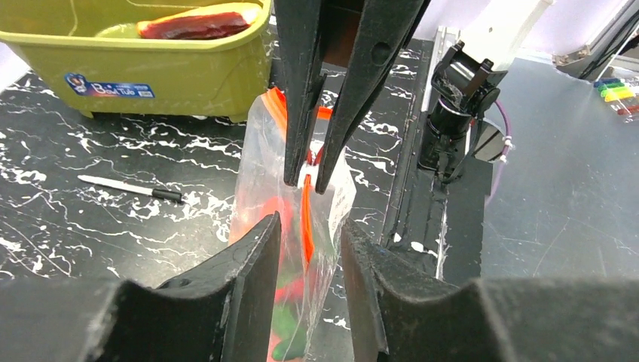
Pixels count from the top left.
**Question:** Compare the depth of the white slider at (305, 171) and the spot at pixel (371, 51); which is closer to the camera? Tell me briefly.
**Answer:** I'd say the spot at pixel (371, 51).

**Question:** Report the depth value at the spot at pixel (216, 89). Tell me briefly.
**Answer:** That's 0.466 m.

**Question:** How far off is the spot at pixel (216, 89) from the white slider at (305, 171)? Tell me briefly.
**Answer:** Close to 0.350 m.

